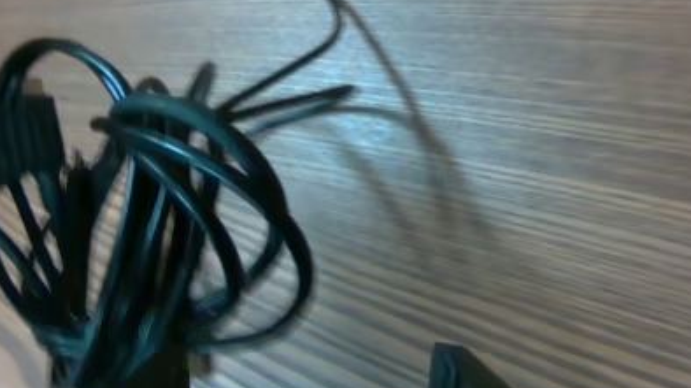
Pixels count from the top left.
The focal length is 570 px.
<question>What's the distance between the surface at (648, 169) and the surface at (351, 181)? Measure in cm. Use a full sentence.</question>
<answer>A straight line from the surface at (648, 169) to the surface at (351, 181) would be 10.5 cm long.</answer>
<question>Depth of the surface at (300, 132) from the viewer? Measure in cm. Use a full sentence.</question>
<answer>The surface at (300, 132) has a depth from the camera of 25.1 cm.</answer>
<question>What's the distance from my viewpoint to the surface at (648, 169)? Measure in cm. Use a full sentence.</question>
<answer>The range from the camera to the surface at (648, 169) is 17.9 cm.</answer>
